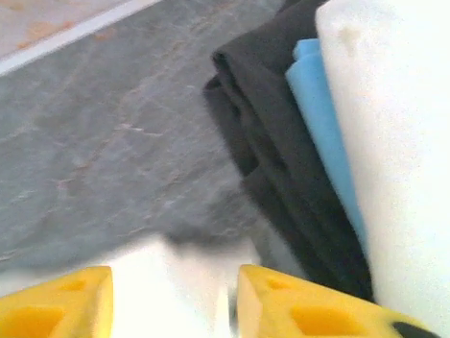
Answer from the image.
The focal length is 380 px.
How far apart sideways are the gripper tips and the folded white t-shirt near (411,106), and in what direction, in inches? right by 2.8 inches
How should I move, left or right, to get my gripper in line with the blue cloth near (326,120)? right
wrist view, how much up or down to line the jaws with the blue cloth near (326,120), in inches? up by 0.6 inches
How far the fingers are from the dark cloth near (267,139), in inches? 4.2 inches
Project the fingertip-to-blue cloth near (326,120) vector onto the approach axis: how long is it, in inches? 2.6 inches
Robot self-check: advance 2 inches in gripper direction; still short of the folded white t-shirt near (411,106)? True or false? false
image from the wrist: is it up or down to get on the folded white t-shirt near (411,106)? up
